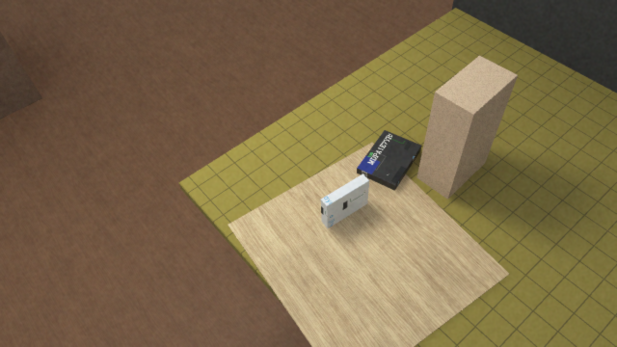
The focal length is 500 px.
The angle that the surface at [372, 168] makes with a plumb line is 89 degrees.
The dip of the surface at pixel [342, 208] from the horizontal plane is 90 degrees.
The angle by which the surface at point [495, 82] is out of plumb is 90 degrees.
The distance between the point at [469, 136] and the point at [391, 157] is 0.209 m.
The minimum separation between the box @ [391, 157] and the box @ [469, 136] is 0.023 m.
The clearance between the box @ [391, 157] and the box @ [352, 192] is 0.048 m.
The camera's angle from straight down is 38 degrees.
